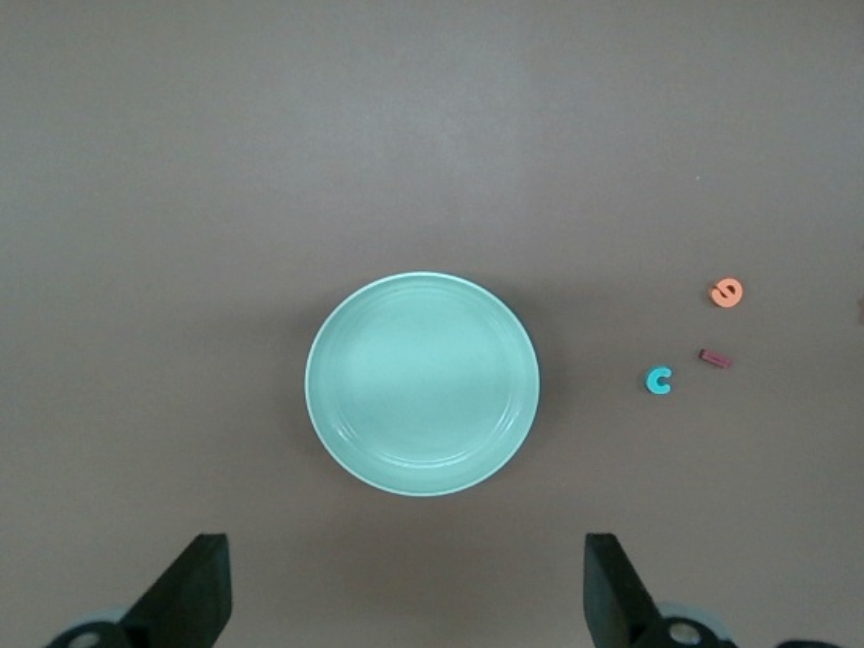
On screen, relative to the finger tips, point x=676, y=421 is higher.
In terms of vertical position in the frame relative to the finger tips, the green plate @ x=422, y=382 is further up.
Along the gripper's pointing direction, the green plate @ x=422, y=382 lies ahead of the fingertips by 365 mm.
